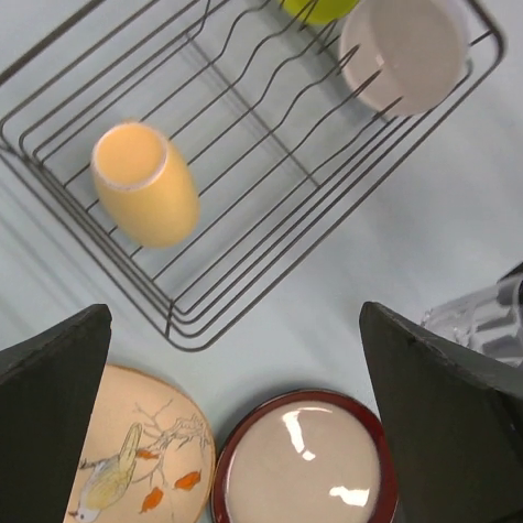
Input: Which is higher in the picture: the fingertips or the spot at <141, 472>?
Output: the fingertips
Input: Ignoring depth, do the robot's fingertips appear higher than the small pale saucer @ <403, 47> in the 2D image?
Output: no
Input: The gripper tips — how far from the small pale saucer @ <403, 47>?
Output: 37.0 cm
